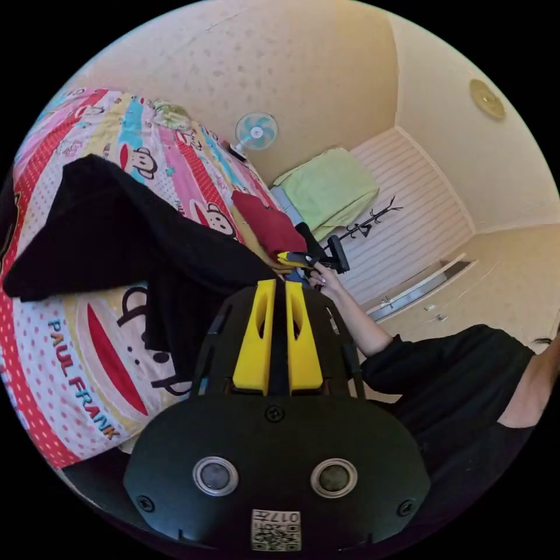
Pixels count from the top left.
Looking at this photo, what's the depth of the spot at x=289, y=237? 0.72 metres
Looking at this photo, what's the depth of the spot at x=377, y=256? 2.20 metres
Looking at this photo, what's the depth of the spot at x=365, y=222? 2.11 metres
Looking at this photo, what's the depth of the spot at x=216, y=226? 0.57 metres
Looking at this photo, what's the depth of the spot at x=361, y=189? 1.90 metres
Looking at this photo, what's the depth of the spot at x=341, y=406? 0.05 metres
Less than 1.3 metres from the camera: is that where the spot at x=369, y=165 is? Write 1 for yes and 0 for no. 0
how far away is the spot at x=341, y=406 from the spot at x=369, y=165 2.93 metres
